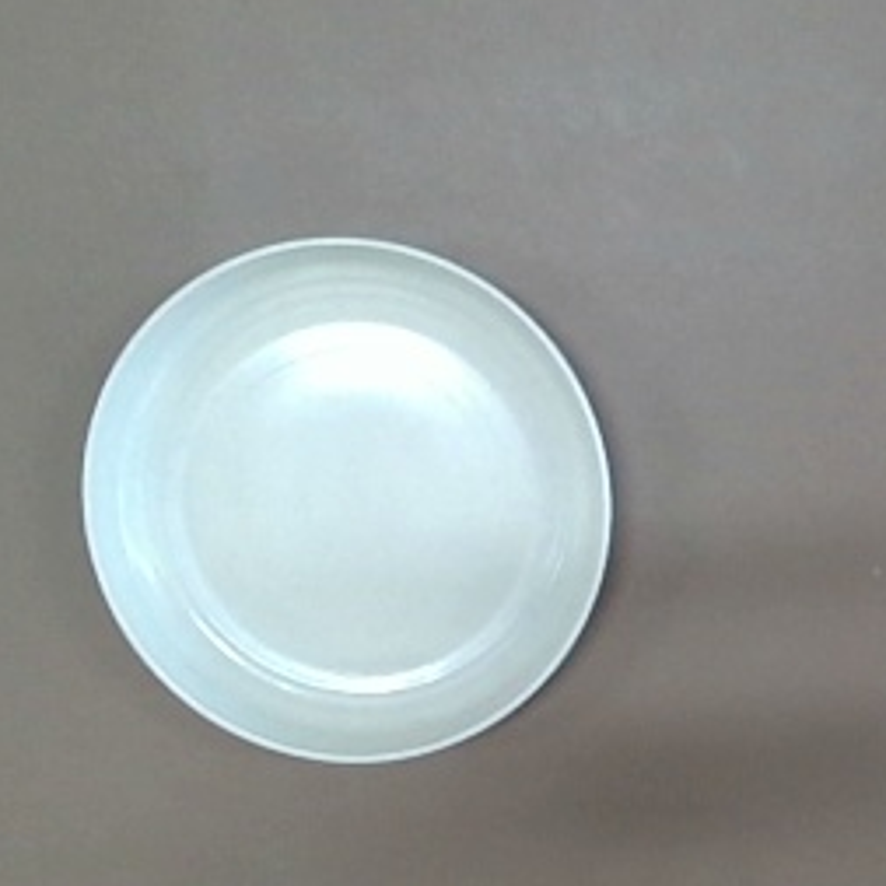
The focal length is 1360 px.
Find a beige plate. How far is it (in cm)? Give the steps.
Location: (344, 495)
Edge pixels: (82, 500), (611, 500)
Size in the image = 611 - 82 = 529 px
True size ≈ 20.0 cm
Depth = focal length · true size / size in the image = 1360 · 20.0 / 529 = 51.4 cm
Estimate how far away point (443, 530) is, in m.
0.528
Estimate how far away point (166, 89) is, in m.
0.508
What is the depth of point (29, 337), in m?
0.525
